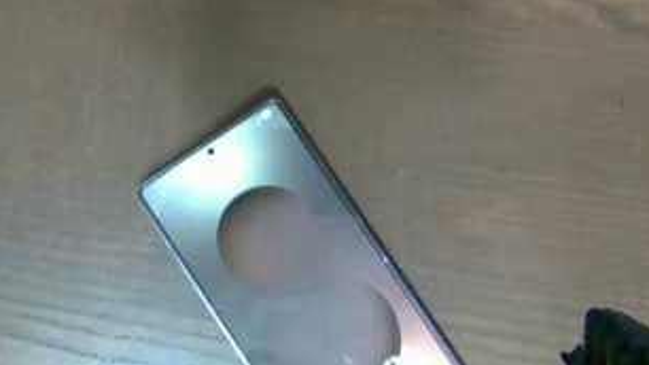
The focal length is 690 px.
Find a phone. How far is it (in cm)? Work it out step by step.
Pixel: (344, 349)
Endpoints: (235, 342), (380, 243)
Span in the image = √((380 - 235)² + (342 - 243)²) = 176 px
True span ≈ 7.8 cm
Distance = focal length × true span / span in the image = 690 × 7.8 / 176 = 30.6 cm
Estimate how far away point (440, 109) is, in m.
0.334
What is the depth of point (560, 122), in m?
0.337
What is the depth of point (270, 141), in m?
0.315
